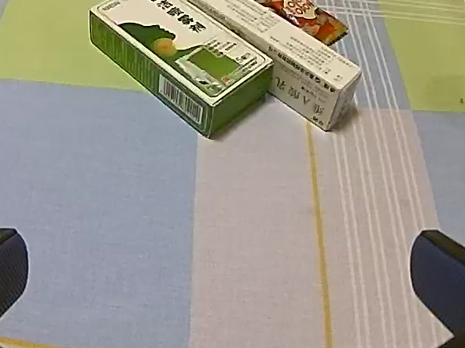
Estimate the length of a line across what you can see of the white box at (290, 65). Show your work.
True size ~ 13.1 cm
Endpoints: (187, 0), (352, 105)
Size in the image = sqrt((352 - 187)**2 + (105 - 0)**2) = 196 px
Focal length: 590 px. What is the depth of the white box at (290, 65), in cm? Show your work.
Distance from the camera = focal length * true size / size in the image = 590 * 13.1 / 196 = 39.4 cm
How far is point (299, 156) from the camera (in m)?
0.360
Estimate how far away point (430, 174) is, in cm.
35.9
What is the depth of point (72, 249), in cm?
30.2
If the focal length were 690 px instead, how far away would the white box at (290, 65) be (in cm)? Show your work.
Distance from the camera = focal length * true size / size in the image = 690 * 13.1 / 196 = 46.1 cm
